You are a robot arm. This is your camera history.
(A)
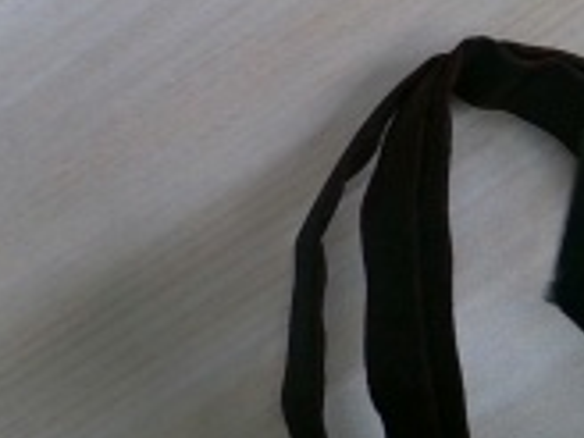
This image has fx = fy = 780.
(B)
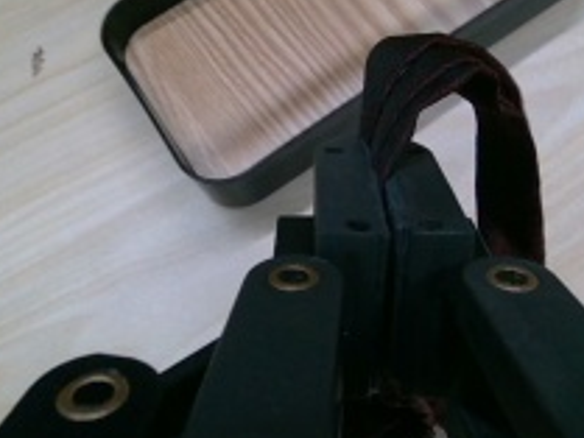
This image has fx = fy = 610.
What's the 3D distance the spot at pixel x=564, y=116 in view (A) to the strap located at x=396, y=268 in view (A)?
0.050 meters

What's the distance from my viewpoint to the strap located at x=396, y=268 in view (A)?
0.117 meters

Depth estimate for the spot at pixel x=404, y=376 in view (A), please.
0.115 meters

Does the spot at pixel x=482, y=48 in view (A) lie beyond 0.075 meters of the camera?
Yes

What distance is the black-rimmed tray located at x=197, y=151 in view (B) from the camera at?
0.245 meters

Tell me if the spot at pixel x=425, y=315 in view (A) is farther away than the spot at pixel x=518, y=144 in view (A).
No

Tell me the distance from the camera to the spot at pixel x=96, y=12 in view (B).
0.289 meters

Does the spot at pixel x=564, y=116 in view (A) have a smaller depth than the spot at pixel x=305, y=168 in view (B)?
Yes

